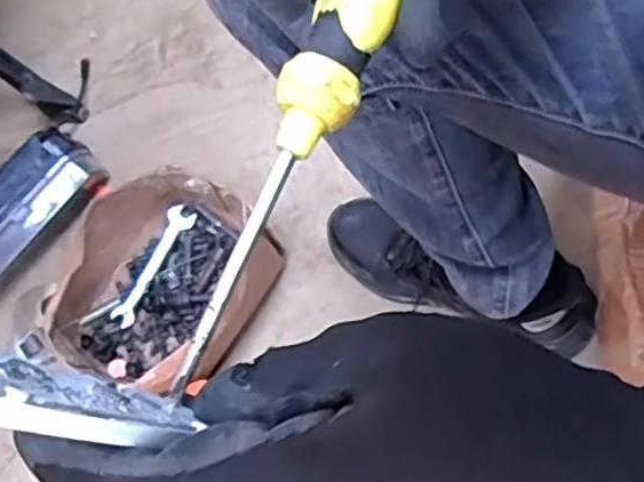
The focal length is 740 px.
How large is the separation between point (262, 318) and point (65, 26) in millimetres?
447

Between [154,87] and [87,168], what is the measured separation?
0.133 m

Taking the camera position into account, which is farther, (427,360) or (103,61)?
(103,61)

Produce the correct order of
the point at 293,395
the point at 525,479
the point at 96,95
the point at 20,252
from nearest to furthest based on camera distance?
the point at 525,479 < the point at 293,395 < the point at 20,252 < the point at 96,95

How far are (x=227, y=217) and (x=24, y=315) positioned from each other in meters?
0.228

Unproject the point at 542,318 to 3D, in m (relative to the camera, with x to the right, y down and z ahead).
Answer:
(0.189, 0.066, 0.620)

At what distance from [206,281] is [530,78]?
445mm

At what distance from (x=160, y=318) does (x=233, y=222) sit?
0.398 ft

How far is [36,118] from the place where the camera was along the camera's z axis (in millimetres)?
885

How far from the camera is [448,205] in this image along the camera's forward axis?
1.680ft

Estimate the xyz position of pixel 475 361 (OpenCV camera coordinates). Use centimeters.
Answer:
(3.9, 3.1, 18.5)

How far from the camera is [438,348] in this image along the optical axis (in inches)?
7.46

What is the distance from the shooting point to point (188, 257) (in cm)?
76.4

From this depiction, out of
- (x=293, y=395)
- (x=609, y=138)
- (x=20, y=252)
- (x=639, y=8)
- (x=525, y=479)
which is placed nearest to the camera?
(x=525, y=479)

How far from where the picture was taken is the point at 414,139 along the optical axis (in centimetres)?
45.2

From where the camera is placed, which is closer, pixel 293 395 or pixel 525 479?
pixel 525 479

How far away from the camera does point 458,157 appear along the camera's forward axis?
0.476 meters

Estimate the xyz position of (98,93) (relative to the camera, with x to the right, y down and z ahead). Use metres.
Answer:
(-0.251, -0.167, 0.880)

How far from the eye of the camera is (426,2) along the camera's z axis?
0.763 feet

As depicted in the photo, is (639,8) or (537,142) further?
(537,142)

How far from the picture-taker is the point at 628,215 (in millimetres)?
558

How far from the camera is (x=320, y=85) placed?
0.231 meters

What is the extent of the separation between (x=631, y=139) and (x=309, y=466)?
31.4 cm
